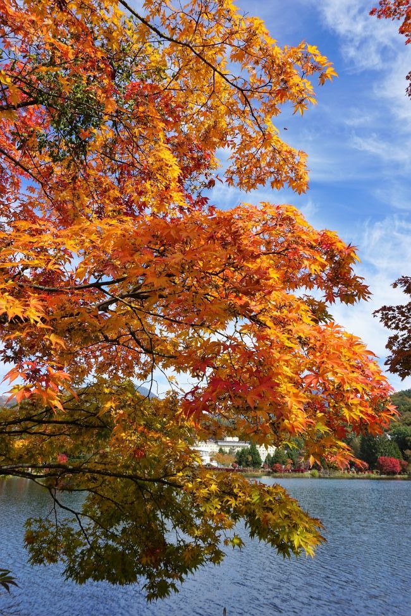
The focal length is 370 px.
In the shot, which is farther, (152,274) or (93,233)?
(93,233)

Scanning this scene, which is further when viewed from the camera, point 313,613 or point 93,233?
point 313,613

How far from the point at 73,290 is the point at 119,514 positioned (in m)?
4.99

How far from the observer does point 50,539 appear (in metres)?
7.74

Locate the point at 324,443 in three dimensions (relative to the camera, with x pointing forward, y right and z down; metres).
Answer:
(4.11, 1.31, 1.50)

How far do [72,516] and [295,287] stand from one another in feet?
84.1

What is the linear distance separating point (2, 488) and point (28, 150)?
4566cm

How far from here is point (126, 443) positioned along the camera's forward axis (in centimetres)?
616

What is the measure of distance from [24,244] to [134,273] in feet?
3.96

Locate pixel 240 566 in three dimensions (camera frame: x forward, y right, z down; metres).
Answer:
(15.73, 1.48, 10.89)

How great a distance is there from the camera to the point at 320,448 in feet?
13.6

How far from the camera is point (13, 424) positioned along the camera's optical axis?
256 inches

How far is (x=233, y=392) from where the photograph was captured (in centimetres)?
318

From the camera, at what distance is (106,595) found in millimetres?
12688

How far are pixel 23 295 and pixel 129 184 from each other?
9.60 feet

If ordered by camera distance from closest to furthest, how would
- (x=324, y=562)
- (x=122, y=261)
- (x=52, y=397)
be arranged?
(x=52, y=397) < (x=122, y=261) < (x=324, y=562)

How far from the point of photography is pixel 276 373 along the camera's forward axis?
334 cm

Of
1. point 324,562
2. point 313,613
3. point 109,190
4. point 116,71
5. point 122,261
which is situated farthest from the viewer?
point 324,562

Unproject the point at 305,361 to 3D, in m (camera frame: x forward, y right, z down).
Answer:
(3.58, 0.95, 0.51)

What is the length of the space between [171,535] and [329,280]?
19346mm

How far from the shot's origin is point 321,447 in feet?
13.6

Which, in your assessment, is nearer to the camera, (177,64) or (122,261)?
(122,261)

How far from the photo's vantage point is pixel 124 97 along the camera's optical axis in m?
5.05
